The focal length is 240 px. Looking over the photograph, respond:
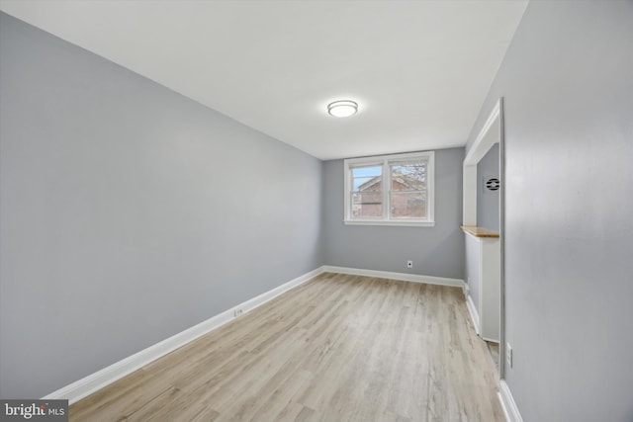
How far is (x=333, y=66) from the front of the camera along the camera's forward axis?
1925 millimetres

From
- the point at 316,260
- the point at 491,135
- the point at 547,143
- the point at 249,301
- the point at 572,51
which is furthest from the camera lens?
the point at 316,260

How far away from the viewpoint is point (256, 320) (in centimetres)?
297

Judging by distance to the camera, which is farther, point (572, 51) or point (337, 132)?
point (337, 132)

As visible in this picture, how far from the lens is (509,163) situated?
61.7 inches

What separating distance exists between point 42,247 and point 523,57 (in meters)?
3.14

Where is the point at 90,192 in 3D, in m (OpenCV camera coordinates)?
(-1.65, -0.14, 1.78)

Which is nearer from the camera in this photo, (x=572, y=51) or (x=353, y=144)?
(x=572, y=51)

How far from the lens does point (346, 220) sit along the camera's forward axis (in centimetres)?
522

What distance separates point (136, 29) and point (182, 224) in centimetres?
159

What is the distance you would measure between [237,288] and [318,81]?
2.54 metres

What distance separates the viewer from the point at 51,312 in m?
1.60

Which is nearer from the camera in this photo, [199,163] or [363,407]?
[363,407]

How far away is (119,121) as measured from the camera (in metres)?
1.95

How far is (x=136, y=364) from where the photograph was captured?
79.9 inches

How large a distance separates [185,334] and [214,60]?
8.23 ft

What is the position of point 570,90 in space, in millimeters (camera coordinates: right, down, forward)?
(947, -450, 909)

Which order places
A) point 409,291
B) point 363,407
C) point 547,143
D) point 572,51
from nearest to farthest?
point 572,51 → point 547,143 → point 363,407 → point 409,291

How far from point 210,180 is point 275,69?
4.61ft

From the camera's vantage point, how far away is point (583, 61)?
83 cm

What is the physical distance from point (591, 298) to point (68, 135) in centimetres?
287

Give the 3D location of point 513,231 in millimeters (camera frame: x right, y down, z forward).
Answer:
(1218, 128, 1504)

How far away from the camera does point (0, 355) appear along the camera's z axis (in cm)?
140
